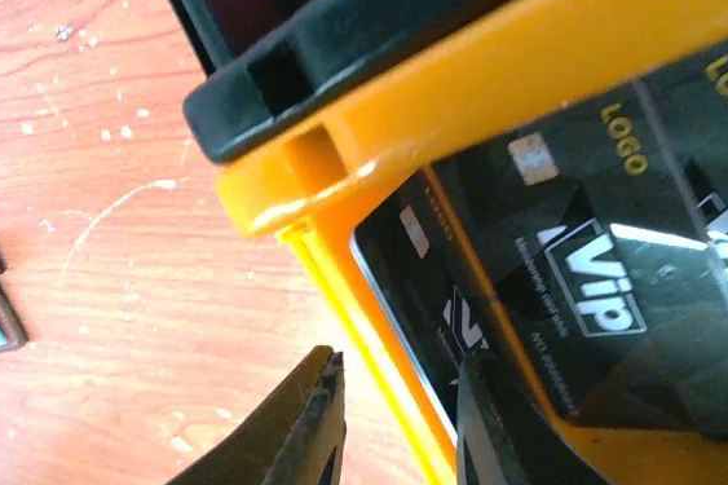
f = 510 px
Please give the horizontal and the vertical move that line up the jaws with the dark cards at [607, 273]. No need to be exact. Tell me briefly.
Move the gripper 4 cm to the right and 1 cm up.
